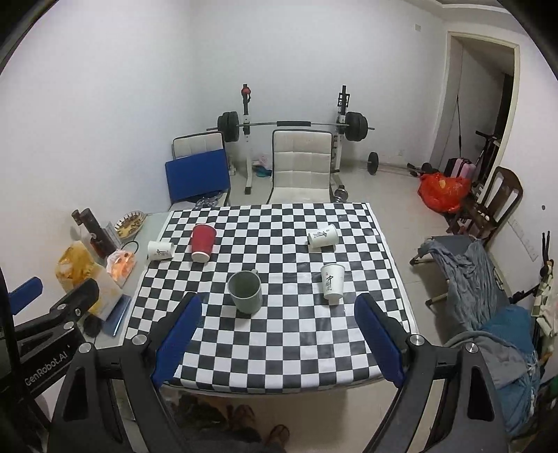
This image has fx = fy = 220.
camera range to the spot at pixel 414,275:
1.47m
farther target (the spot at pixel 171,146, the spot at pixel 461,205):
the spot at pixel 461,205
lens-to-spot at pixel 439,284 distance:
1.37m
